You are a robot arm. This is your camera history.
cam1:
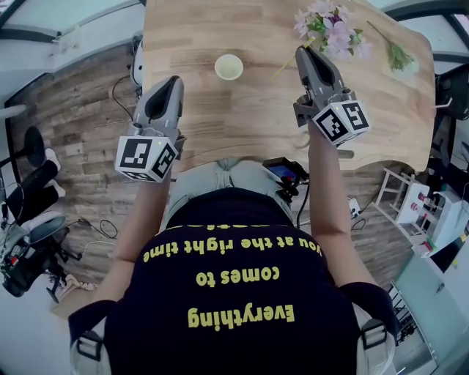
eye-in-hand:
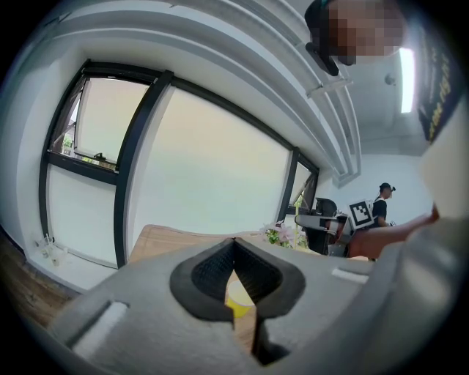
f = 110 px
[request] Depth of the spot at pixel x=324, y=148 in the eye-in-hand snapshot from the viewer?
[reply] 1.417m.
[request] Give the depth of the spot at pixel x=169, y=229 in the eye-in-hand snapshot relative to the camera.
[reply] 0.502m.
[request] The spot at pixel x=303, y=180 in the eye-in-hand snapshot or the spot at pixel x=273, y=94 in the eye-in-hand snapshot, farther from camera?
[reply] The spot at pixel x=303, y=180 in the eye-in-hand snapshot.
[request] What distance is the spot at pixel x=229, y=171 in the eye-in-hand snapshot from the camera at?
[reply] 1.028m.
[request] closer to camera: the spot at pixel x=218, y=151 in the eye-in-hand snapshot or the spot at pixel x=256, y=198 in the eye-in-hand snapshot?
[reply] The spot at pixel x=218, y=151 in the eye-in-hand snapshot.
